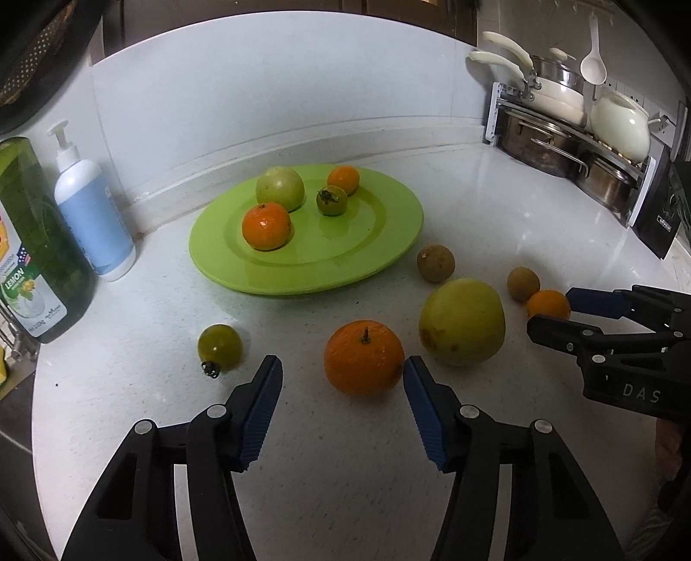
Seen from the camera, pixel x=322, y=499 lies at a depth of 0.099 m.
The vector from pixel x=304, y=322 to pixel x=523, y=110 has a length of 0.616 m.
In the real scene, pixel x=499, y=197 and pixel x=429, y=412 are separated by 0.336 m, point to point.
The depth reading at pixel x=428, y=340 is 0.134 m.
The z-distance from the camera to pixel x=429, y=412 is 0.080 m.
